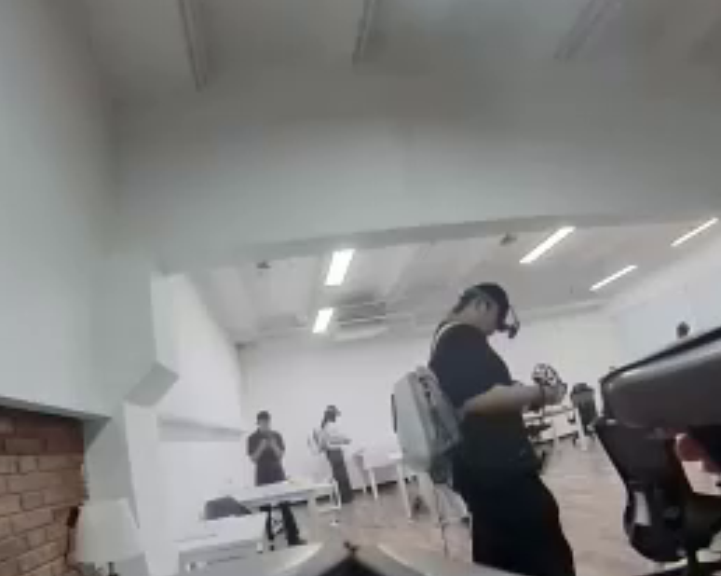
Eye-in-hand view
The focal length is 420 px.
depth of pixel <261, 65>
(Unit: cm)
~217.6 cm
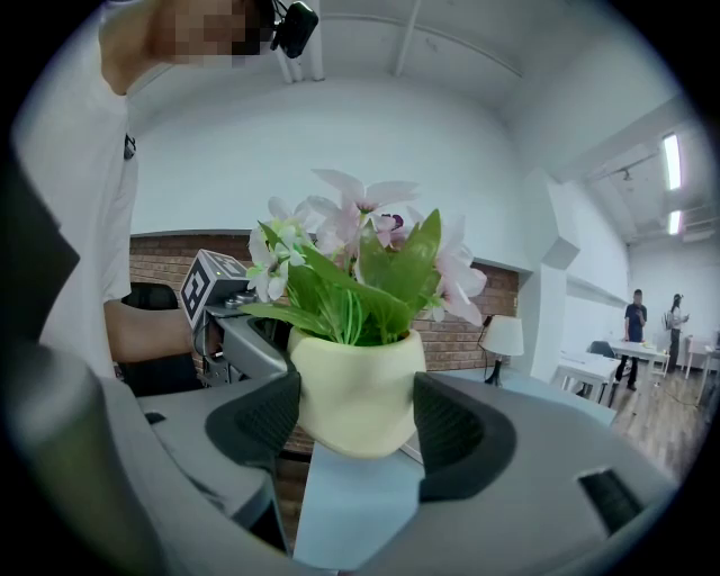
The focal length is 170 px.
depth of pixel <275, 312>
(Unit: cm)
~9.2 cm
